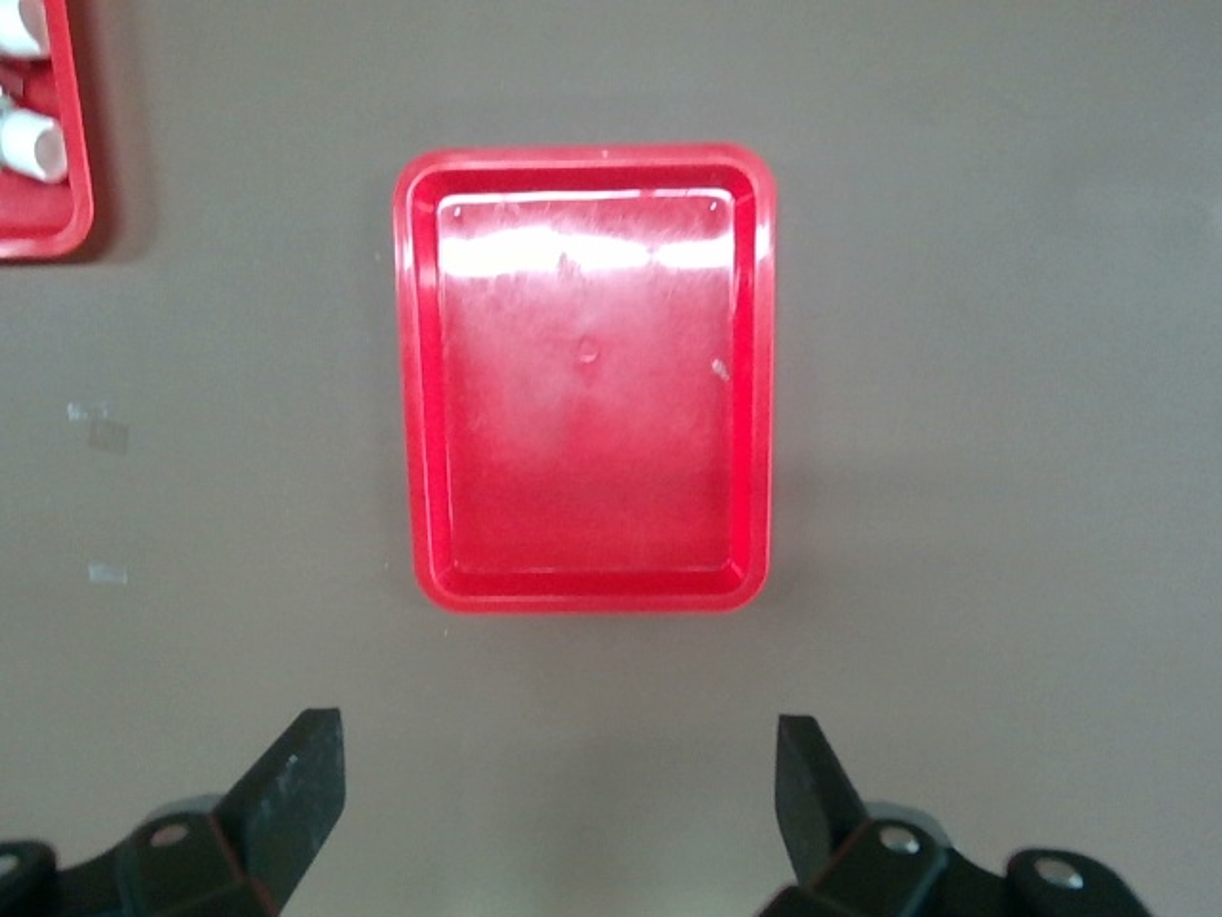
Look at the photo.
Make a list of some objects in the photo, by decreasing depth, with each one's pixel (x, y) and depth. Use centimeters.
red plastic tray: [587, 335]; 55.0 cm
red plastic tray: [37, 220]; 54.2 cm

